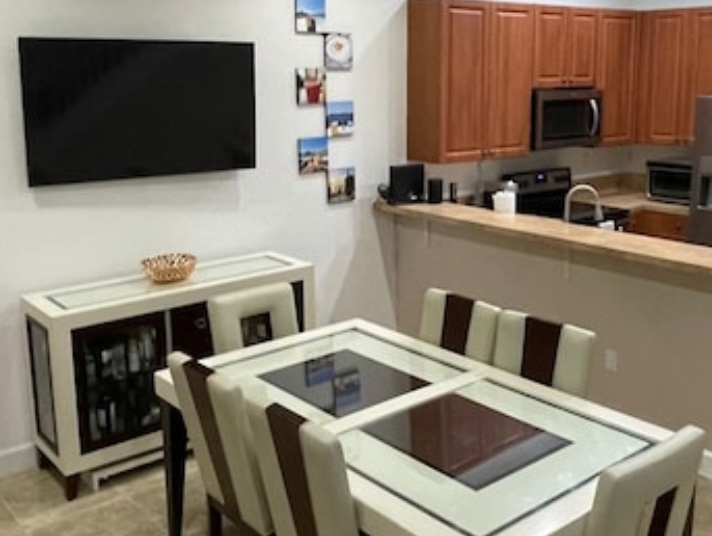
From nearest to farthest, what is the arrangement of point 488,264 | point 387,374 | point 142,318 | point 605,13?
point 387,374
point 142,318
point 488,264
point 605,13

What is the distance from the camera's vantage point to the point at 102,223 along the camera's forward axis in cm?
395

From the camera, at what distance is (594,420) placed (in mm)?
2546

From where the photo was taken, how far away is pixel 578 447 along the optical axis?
2.38m

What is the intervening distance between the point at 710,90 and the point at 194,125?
3.70 m

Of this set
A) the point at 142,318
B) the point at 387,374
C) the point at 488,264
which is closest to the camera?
the point at 387,374

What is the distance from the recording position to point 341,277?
498 cm

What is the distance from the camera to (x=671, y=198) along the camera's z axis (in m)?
5.76

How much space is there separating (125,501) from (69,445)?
0.36 meters

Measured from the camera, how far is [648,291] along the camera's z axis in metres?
3.77

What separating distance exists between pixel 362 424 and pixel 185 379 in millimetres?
608

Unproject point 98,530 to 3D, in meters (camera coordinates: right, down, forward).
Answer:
(-1.08, 1.10, 3.43)

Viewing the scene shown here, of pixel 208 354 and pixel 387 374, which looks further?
pixel 208 354

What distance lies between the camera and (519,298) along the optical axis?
4.42 metres

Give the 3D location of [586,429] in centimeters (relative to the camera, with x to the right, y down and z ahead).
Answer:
(73, 51, 250)

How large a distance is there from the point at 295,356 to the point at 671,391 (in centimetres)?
187

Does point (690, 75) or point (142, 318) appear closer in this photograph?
point (142, 318)

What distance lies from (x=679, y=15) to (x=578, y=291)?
2.76 m

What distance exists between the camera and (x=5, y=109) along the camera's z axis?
3580 mm

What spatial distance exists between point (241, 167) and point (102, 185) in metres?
0.75

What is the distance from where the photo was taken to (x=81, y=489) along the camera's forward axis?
3756mm

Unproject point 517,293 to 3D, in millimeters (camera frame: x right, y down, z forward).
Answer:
(918, 143, 4440)

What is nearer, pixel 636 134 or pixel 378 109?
pixel 378 109
